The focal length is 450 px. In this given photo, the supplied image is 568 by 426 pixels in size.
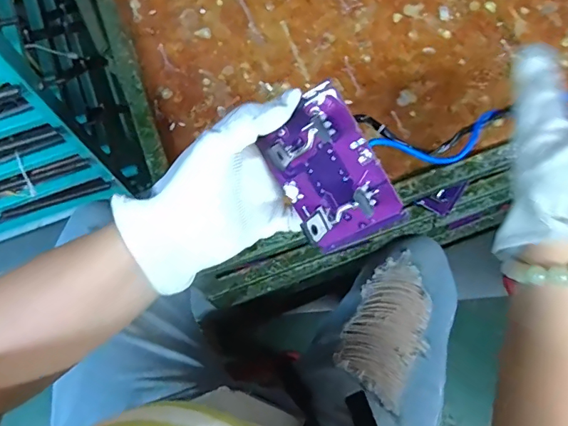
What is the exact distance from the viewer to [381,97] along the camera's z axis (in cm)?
50.5

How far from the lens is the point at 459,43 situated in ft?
1.734

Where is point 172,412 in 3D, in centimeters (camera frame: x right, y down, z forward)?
(-6.7, 12.1, 27.3)

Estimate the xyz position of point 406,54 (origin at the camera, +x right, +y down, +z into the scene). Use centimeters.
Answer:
(14.2, -18.3, 52.1)

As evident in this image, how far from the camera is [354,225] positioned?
11.76 inches

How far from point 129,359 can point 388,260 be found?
363 millimetres

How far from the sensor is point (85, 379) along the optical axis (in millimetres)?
523

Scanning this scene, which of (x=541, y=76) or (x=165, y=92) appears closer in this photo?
(x=541, y=76)

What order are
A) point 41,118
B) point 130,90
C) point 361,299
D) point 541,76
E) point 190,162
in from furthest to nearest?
point 41,118
point 361,299
point 130,90
point 541,76
point 190,162

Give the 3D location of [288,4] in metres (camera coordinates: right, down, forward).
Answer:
(0.006, -0.252, 0.542)

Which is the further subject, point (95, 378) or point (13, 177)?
point (13, 177)

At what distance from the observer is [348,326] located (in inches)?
23.57

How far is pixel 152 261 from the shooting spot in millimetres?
279

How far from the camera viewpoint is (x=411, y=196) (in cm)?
46.1

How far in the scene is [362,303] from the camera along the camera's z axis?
61.5 cm

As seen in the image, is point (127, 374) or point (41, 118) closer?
point (127, 374)

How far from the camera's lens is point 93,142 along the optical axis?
2.863 ft

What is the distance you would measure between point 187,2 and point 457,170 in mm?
373

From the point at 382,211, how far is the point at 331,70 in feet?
0.909

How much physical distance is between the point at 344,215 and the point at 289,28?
32.5cm

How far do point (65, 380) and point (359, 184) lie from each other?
43.2cm

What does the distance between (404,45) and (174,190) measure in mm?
377

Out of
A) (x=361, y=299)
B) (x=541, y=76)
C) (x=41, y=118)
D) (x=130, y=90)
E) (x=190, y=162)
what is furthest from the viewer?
(x=41, y=118)
